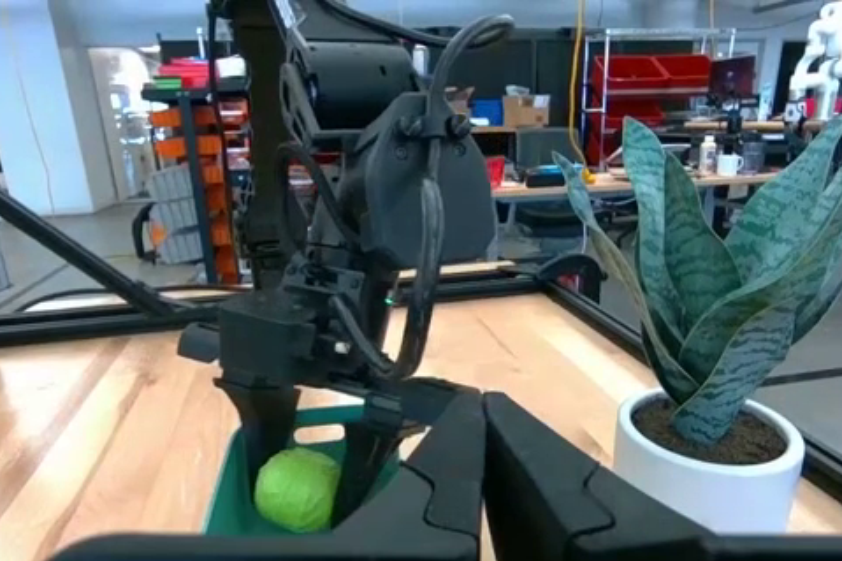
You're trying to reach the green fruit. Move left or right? left
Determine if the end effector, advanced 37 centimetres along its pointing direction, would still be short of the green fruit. no
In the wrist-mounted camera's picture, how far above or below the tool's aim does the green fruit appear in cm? 13.8 down
